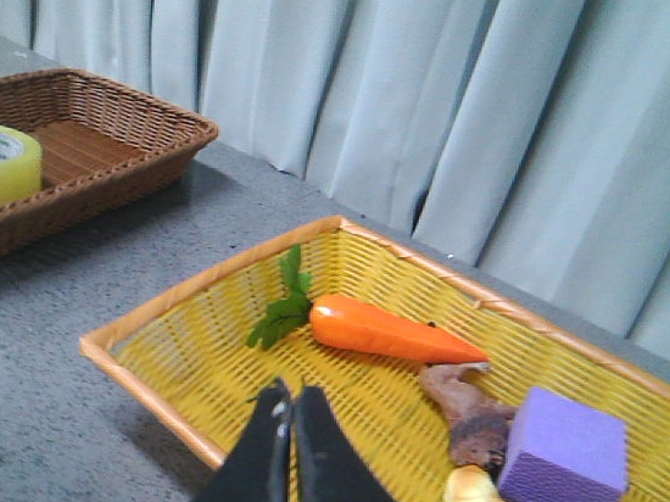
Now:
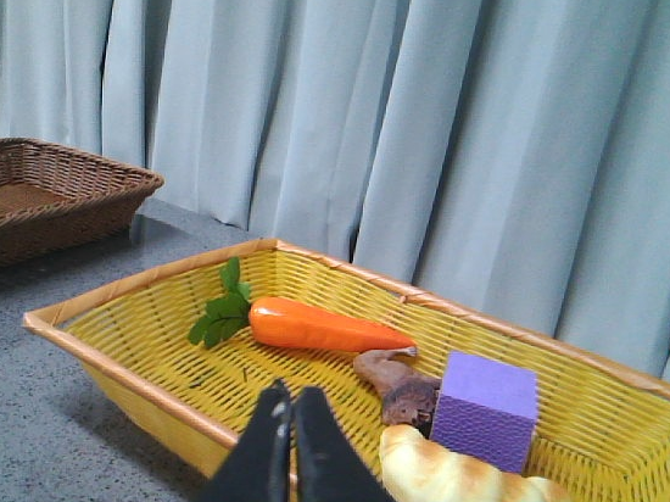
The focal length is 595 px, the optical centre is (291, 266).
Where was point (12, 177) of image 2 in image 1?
[59, 113]
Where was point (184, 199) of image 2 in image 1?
[237, 139]
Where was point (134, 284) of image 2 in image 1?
[192, 289]
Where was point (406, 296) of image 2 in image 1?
[482, 301]
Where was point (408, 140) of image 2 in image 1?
[497, 104]
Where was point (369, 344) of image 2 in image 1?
[438, 357]
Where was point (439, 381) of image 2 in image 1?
[512, 411]
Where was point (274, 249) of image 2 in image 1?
[338, 229]
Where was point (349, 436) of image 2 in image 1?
[412, 470]
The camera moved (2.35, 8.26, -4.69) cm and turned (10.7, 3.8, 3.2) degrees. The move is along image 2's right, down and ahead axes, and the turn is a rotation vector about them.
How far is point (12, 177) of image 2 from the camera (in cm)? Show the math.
Same point in image 1: (59, 113)
Lens distortion: small
Corrected for the turn = (59, 113) rotated by (-10.7, -3.8, -3.2) degrees = (14, 239)
Shift in y = 239 - 177 = 62 px
Pixels from centre = 239 - 266 = -27 px
Depth = (focal length · move down - pixels from centre · move ahead) / shift = (595 · 8.26 - (-27) · (-4.69)) / 62 = (4914.7 - 126.63) / 62 = 4788.07 / 62 = 77.2 cm
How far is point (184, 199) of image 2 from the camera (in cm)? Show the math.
Same point in image 1: (237, 139)
Lens distortion: small
Corrected for the turn = (237, 139) rotated by (-10.7, -3.8, -3.2) degrees = (195, 256)
Shift in y = 256 - 199 = 57 px
Pixels from centre = 256 - 266 = -10 px
Depth = (focal length · move down - pixels from centre · move ahead) / shift = (595 · 8.26 - (-10) · (-4.69)) / 57 = (4914.7 - 46.9) / 57 = 4867.8 / 57 = 85.4 cm
